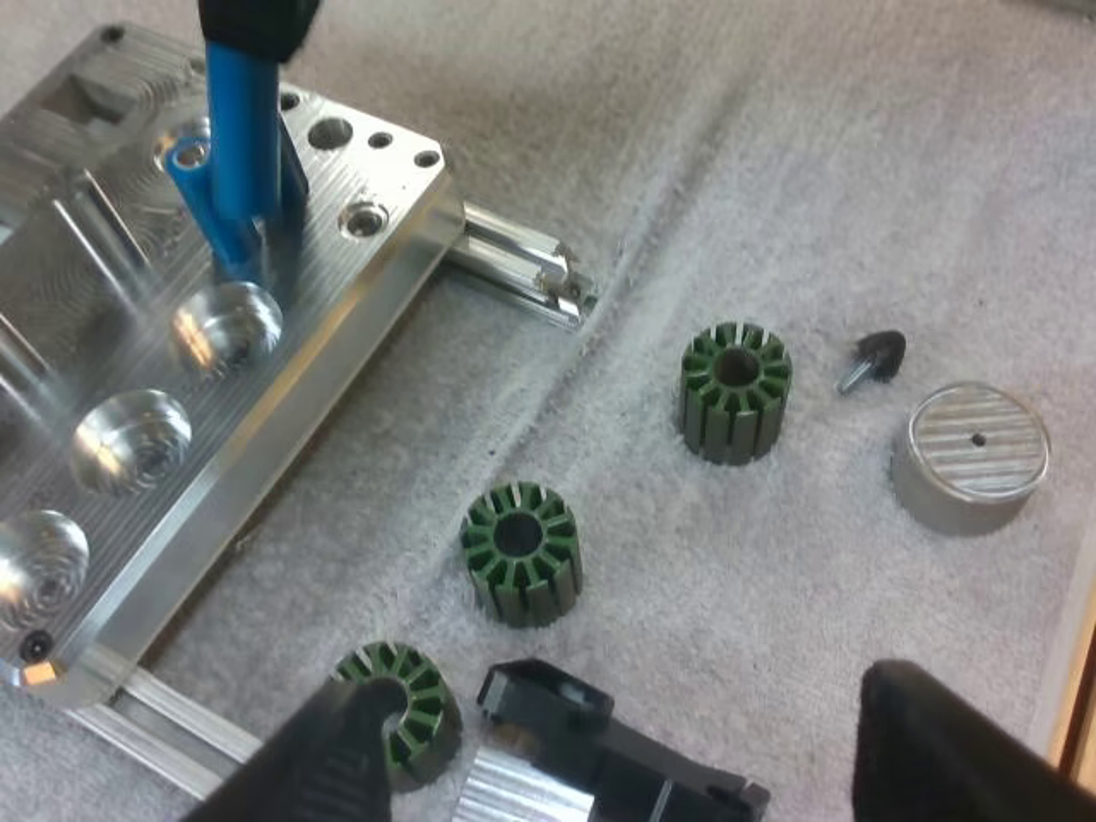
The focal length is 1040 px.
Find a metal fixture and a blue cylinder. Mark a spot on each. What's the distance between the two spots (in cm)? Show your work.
Metal fixture: at (971, 449), depth: about 35.5 cm
Blue cylinder: at (245, 120), depth: about 30.3 cm
Difference across the image: about 24.9 cm
Depth difference = 35.5 - 30.3 = 5.2 cm
Total distance = sqrt(difference across the image^2 + depth difference^2) = sqrt(24.9^2 + 5.2^2) = 25.4 cm
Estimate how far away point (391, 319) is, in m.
0.39
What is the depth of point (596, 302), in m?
0.42
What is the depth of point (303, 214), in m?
0.38
